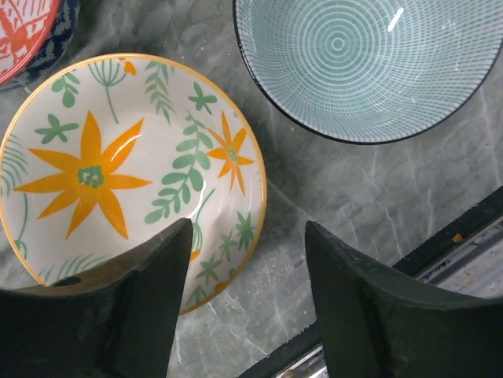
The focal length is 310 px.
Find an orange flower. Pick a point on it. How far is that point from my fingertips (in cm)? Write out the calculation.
Where the fingertips would meet: pixel (253, 230), depth ≈ 14.9 cm
Orange flower: pixel (86, 181), depth ≈ 17.1 cm
Ahead = object depth - fingertip depth = 17.1 - 14.9 = 2.2 cm
Right of the fingertips ≈ -9.3 cm
Down from the fingertips ≈ -2.4 cm
Distance = √(ahead² + right² + down²) = √(2.2² + (-9.3)² + (-2.4)²) = 9.9 cm
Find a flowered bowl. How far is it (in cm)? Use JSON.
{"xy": [128, 145], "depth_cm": 17.5}
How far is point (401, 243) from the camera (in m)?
0.20
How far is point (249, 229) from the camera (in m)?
0.14
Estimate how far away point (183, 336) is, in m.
0.20
